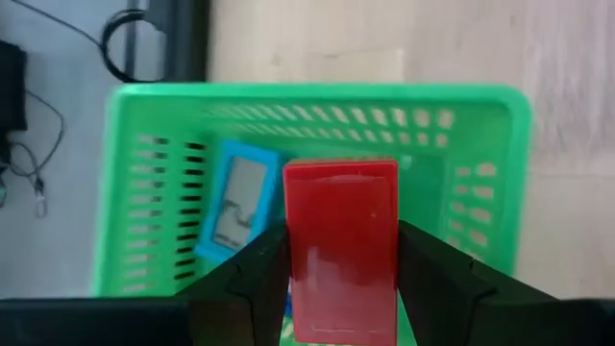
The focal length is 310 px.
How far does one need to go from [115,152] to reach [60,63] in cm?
176.0

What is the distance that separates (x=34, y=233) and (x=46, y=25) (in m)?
1.008

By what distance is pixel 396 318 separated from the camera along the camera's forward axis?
96 mm

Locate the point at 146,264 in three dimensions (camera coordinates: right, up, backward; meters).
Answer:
(-0.075, -0.041, -0.142)

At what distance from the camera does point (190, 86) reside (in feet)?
0.358

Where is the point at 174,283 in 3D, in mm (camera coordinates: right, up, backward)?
(-68, -53, -155)

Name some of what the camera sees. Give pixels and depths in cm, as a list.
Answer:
- green tray (145,192): 13.9 cm

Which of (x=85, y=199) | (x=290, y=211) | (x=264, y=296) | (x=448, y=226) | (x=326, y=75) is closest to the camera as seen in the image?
(x=264, y=296)

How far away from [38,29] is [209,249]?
6.478ft

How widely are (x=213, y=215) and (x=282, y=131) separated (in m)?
0.053

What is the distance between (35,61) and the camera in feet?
4.901

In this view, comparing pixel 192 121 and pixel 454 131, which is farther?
pixel 192 121

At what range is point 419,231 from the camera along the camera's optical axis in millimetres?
94

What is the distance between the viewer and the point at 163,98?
11.9 centimetres

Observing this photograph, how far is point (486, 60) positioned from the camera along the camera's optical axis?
12.4 cm

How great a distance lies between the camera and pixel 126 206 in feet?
0.433

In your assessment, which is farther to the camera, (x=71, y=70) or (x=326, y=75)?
(x=71, y=70)

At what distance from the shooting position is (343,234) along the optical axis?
0.093m
